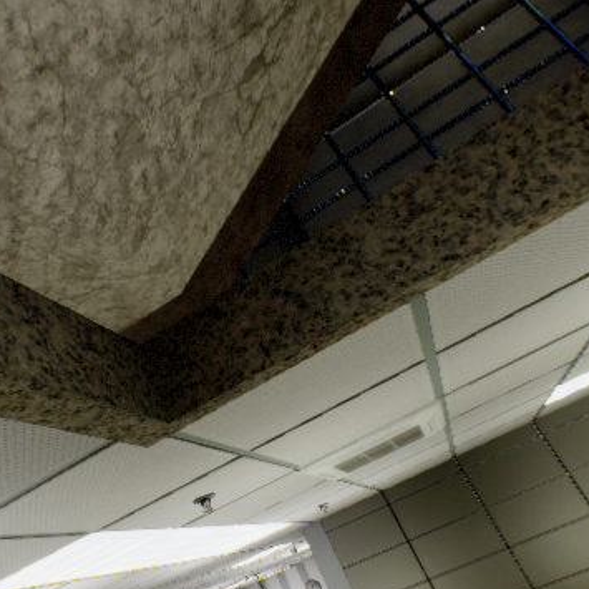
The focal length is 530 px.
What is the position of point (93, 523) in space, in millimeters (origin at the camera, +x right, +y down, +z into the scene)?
(-1048, 1200, 2512)

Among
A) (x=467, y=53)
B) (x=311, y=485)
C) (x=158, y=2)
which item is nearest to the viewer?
(x=158, y=2)

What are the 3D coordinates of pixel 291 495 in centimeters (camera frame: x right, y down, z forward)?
(-4, 171, 434)

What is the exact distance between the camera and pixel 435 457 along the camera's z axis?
6.16 metres

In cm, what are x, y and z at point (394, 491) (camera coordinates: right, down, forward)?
(128, 264, 702)

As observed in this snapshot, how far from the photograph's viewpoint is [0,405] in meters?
1.07

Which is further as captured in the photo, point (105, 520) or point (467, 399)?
point (467, 399)

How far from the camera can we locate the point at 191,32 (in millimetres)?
1262

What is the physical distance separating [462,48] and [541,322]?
54.7 inches

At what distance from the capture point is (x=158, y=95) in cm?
124

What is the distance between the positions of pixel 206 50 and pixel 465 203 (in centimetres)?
79

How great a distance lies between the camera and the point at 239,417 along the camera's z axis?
2.11 metres

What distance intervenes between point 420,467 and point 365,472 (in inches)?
69.3

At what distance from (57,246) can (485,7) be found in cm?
185

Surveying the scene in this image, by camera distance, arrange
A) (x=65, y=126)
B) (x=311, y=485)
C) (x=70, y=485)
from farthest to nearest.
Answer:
(x=311, y=485) > (x=70, y=485) > (x=65, y=126)

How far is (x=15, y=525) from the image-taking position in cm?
201

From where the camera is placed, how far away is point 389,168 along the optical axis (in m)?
2.11

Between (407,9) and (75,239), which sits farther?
(407,9)

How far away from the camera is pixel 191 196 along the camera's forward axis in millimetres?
1475

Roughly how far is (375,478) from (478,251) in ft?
15.3

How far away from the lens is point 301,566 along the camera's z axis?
58.9 ft

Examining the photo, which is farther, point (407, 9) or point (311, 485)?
point (311, 485)

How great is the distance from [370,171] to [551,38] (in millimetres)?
701
